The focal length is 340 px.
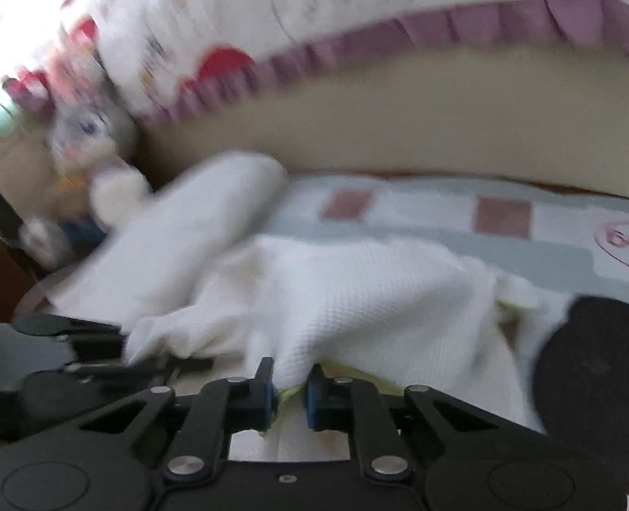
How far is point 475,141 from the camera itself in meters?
0.387

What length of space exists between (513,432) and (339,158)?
50.0 centimetres

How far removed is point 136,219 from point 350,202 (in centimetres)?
32.7

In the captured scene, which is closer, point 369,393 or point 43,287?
point 369,393

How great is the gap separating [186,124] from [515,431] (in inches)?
27.41

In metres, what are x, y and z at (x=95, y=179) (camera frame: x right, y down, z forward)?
(-0.411, -0.156, 0.550)

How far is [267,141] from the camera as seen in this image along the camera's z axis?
1.849ft

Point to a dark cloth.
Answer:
(593, 384)

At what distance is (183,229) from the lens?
1.351 ft

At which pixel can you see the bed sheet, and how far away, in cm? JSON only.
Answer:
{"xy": [431, 211], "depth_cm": 38.2}

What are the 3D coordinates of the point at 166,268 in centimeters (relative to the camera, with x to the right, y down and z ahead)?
(-17.1, 1.3, 37.4)

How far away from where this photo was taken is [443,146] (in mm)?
418

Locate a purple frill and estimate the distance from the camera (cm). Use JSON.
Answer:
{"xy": [431, 26], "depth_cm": 30.0}

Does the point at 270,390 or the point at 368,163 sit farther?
the point at 368,163

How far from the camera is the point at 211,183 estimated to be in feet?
1.508

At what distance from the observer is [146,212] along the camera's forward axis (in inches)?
19.24

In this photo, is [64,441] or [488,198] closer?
[64,441]

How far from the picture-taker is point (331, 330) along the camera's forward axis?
0.398ft

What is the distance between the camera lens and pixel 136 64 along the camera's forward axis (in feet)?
1.760

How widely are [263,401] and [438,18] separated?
38.7 cm
